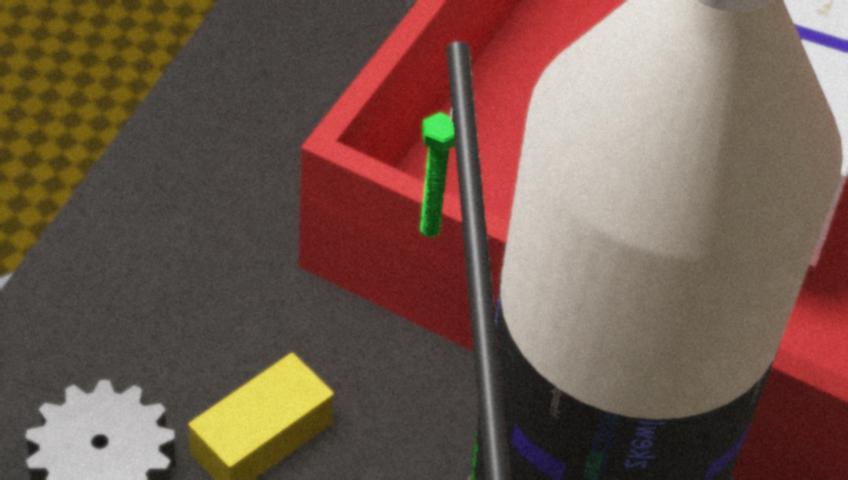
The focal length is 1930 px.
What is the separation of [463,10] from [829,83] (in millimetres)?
163

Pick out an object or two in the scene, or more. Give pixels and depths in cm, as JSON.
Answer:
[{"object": "gear", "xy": [101, 438], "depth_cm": 71.3}]

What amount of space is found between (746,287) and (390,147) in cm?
30.1

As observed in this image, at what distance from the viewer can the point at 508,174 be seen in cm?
82.3

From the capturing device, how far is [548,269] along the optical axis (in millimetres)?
542

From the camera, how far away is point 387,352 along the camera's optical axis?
0.77 m

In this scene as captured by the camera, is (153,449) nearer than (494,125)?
Yes

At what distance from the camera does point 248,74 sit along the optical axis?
852 mm

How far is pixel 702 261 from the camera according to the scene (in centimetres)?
50.8

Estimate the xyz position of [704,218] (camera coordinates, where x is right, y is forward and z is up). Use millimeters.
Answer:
(73, 503, 6)

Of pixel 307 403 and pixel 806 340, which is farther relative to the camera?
pixel 806 340

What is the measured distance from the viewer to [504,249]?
0.71m

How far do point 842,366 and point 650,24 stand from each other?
31.8cm

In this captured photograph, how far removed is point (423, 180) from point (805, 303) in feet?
0.55

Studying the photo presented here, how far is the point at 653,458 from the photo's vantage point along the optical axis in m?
0.59

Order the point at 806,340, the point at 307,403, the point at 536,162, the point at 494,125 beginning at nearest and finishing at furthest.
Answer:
the point at 536,162, the point at 307,403, the point at 806,340, the point at 494,125

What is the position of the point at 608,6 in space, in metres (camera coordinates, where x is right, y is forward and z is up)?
(0.085, 0.889, 0.108)

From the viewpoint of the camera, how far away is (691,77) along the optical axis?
488 millimetres
